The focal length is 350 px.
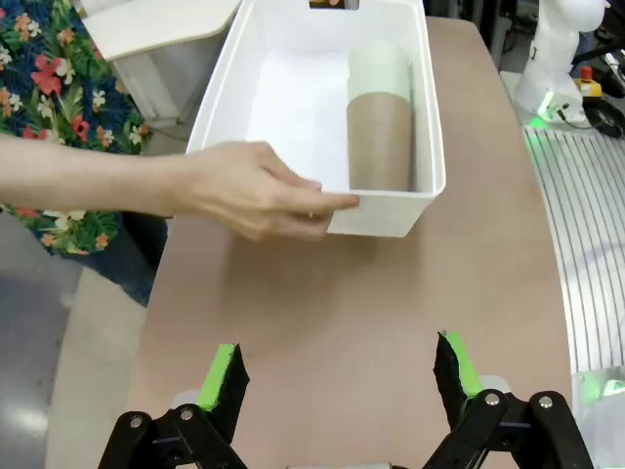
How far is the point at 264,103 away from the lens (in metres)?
0.501

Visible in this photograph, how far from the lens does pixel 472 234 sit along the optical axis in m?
0.478

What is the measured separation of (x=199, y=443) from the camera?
3.13 inches

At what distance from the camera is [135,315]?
4.898ft

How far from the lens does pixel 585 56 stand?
1.921 feet

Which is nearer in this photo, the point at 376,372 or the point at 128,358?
the point at 376,372

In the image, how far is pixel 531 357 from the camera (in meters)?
0.382

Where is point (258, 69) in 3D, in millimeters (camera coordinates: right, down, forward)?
(-88, -270, 505)

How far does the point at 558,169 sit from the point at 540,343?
506 mm

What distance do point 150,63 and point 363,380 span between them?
6.801 ft

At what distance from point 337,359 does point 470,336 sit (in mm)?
172

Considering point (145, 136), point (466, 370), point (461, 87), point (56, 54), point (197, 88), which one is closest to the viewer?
point (466, 370)

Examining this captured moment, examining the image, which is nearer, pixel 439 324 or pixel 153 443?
pixel 153 443

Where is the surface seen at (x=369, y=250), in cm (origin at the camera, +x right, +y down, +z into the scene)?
(7.6, 1.1, 48.7)

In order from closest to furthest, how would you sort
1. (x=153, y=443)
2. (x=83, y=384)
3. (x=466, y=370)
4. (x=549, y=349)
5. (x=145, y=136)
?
(x=153, y=443)
(x=466, y=370)
(x=549, y=349)
(x=145, y=136)
(x=83, y=384)

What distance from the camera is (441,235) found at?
48.4 cm

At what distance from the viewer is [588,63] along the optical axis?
2.374ft

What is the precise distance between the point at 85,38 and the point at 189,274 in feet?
1.669

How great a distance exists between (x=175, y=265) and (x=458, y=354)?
1.566 feet

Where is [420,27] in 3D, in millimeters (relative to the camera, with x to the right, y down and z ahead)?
(141, -285, 396)

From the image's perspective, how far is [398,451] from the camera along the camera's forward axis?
1.162 ft

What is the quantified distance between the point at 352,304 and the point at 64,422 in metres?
1.693

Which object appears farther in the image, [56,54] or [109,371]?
[109,371]
